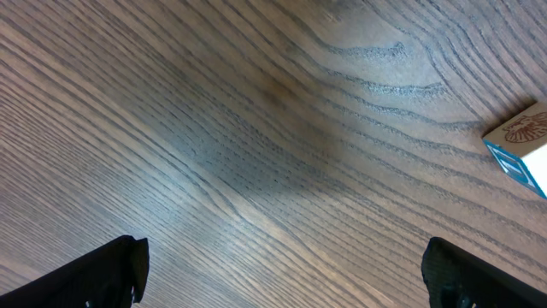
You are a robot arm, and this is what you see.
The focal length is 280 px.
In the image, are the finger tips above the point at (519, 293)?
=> yes
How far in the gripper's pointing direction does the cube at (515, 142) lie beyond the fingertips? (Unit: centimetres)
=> 4.8 centimetres
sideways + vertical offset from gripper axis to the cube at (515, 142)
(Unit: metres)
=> right by 0.115 metres; up by 0.020 metres
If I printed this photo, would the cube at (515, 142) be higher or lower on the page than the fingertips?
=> higher
